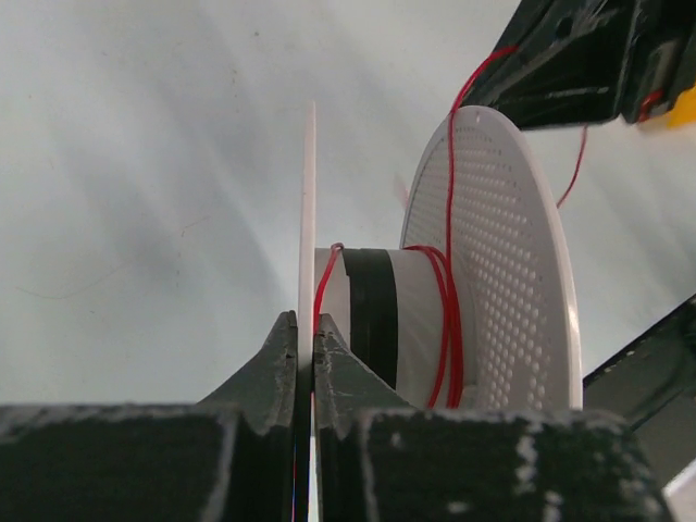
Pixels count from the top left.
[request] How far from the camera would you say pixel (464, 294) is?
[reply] I'd say 18.1 cm.
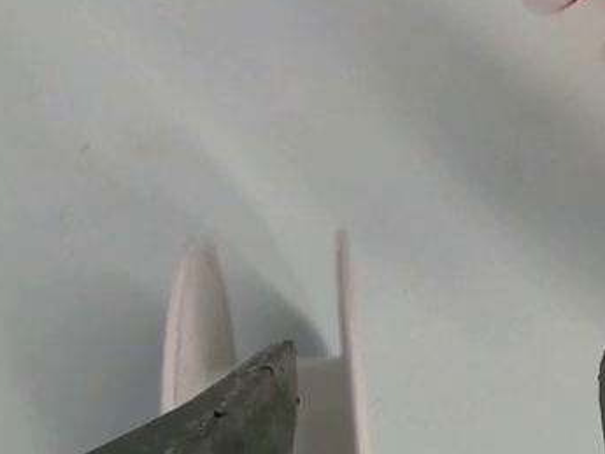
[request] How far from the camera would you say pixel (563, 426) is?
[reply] I'd say 43.9 cm.
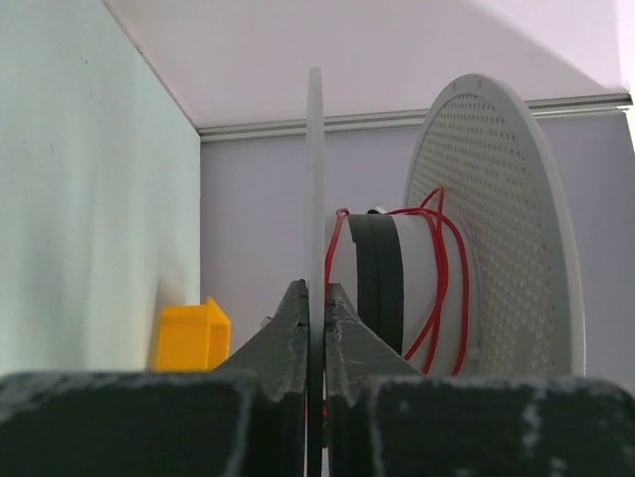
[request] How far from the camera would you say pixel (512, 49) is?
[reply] I'd say 79.1 cm.
